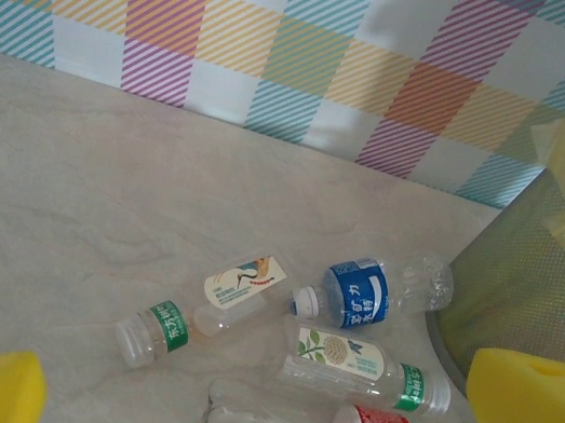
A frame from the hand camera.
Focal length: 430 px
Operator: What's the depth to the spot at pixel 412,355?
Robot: 17.8 in
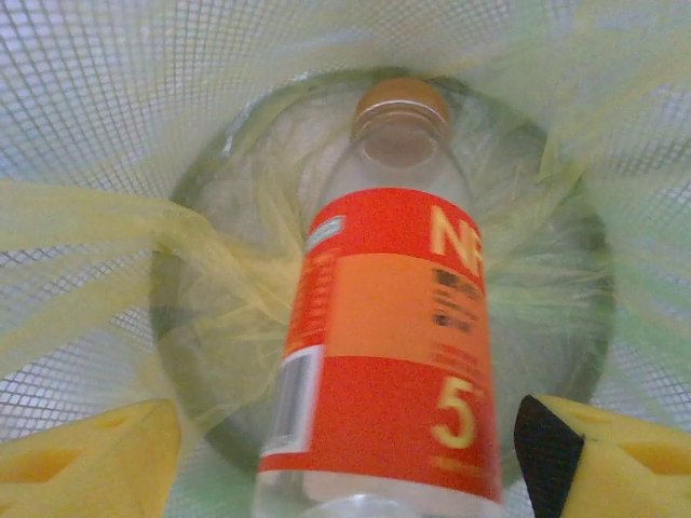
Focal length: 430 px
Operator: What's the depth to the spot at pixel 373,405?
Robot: 3.0 in
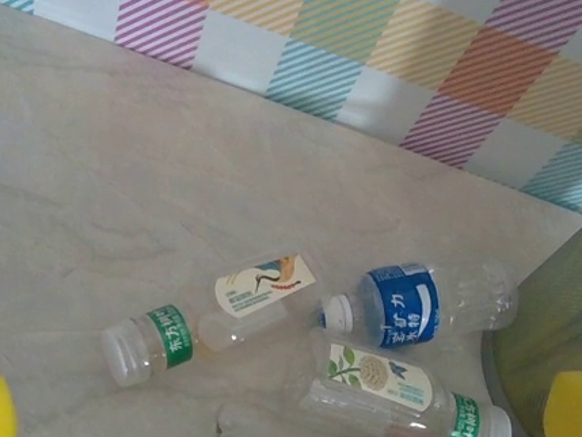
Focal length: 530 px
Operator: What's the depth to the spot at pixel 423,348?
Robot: 18.4 in
